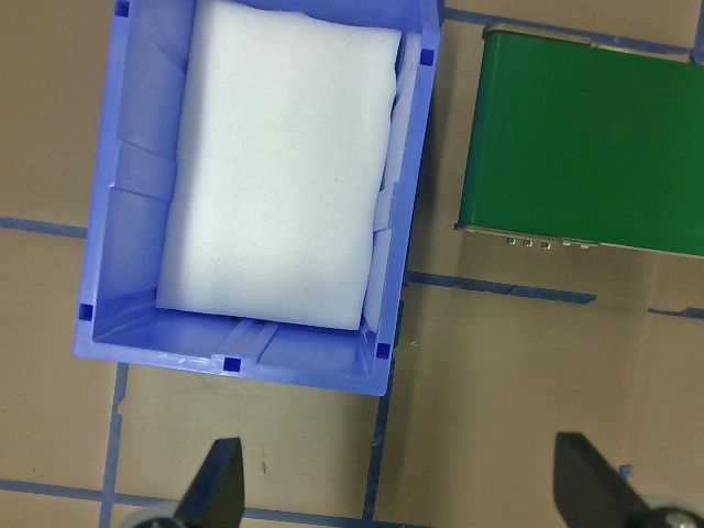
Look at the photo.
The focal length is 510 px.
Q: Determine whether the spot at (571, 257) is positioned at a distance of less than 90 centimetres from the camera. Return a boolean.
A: True
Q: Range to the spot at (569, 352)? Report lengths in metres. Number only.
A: 0.48
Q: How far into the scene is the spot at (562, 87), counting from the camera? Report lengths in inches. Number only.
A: 15
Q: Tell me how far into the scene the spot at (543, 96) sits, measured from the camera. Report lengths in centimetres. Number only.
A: 39
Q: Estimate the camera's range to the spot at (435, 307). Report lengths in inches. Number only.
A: 18
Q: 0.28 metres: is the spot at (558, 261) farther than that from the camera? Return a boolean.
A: True
